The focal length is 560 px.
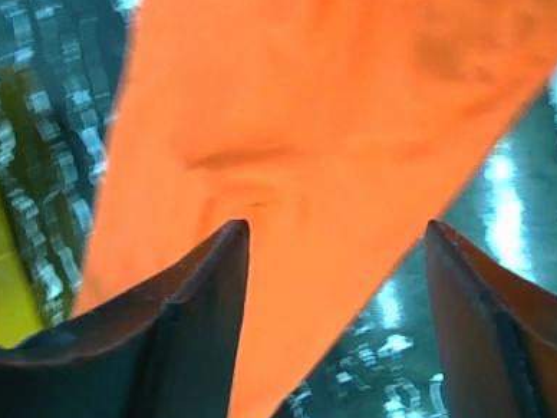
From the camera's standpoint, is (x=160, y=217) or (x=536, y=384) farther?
(x=160, y=217)

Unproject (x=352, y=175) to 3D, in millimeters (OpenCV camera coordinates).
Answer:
(38, -17, 281)

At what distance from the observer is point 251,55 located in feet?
0.947

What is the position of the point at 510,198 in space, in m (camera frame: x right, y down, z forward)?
(0.102, -0.004, 0.239)

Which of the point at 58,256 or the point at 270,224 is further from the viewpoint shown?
the point at 58,256

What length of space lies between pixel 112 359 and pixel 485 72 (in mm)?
190

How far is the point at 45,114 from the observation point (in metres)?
0.484

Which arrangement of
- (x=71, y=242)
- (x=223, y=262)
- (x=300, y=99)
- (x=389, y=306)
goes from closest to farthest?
1. (x=223, y=262)
2. (x=300, y=99)
3. (x=389, y=306)
4. (x=71, y=242)

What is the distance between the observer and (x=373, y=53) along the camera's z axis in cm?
24.1

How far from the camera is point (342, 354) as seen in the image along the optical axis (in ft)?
1.140

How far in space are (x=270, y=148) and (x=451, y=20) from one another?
0.126 m

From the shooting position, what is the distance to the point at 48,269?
0.589 metres

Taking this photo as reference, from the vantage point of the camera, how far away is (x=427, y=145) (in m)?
0.247

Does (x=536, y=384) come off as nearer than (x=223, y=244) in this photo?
Yes

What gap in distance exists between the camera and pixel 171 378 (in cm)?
8.6

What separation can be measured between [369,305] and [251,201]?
91 millimetres

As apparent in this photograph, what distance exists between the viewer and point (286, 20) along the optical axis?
0.263m

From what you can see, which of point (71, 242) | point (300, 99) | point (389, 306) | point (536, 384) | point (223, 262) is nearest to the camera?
point (536, 384)

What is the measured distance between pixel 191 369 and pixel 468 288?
4.9cm

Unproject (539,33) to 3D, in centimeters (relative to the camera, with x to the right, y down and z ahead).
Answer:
(9.9, -6.6, 19.9)

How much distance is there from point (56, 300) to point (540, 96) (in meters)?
0.526

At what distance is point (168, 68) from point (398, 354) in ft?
0.705

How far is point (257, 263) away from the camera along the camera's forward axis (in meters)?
0.355
